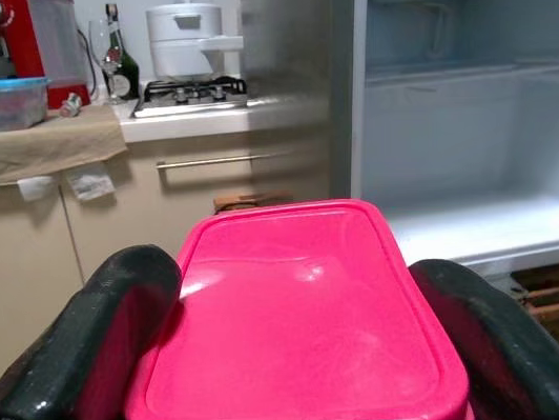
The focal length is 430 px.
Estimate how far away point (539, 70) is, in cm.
56.3
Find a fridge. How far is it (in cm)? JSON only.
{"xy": [437, 92], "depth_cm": 59.4}
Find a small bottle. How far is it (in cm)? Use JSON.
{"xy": [127, 76], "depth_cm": 110.3}
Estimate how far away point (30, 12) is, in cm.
92.6
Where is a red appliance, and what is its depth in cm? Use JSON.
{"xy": [34, 18], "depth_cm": 93.4}
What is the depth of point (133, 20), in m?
1.151
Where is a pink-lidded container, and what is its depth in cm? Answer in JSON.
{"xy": [302, 371], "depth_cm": 7.6}
